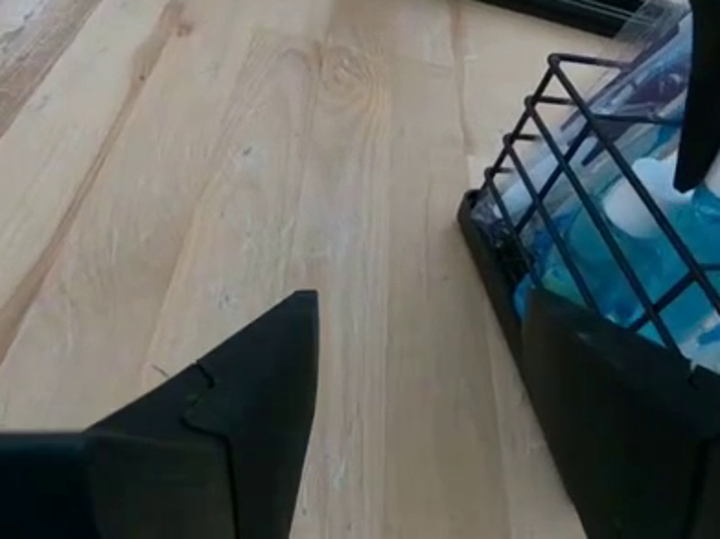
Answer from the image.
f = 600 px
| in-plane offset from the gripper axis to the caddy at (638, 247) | right 8.4 centimetres / down 2.8 centimetres |
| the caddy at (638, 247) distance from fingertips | 12.8 centimetres |
